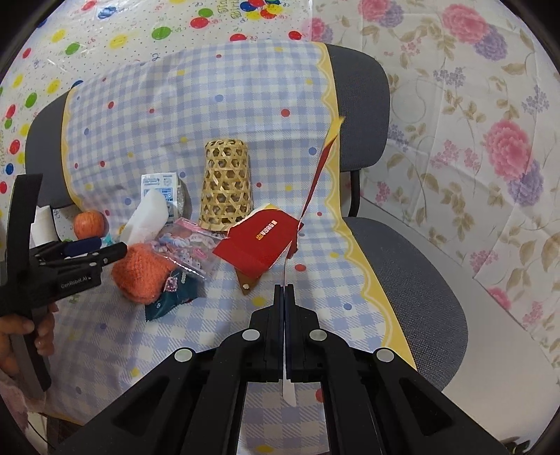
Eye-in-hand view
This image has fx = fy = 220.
**What's the distance to the grey chair located at (413, 280) from the camera position? Roughly is fine.**
Around 10 inches.

**Estimate, in the real 3D scene, the distance from the grey chair located at (413, 280) to the spot at pixel (107, 320). Roughly is fine.**
Around 16 inches.

**What's the z-distance of the spot at pixel (107, 320) from the camera? Roughly is fine.**
Around 7 inches.

**distance from camera to the spot at pixel (285, 211)? Roughly is fine.**
Around 16 inches.

**The spot at pixel (109, 149) is how far from the camera? Roughly is fine.**
Around 11 inches.

**how far is it the spot at pixel (411, 193) to the spot at pixel (109, 149)
Roughly is fine.**
Around 26 inches.

